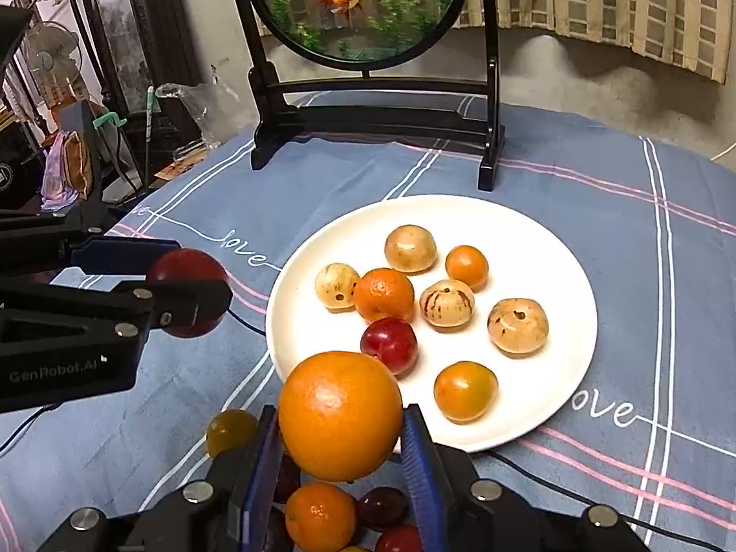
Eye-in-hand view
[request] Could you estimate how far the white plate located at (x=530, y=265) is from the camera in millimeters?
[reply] 314
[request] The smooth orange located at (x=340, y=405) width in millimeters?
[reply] 34
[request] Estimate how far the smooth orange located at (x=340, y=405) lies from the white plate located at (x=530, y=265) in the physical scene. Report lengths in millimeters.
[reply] 275
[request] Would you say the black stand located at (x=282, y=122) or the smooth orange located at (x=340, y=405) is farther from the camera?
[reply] black stand
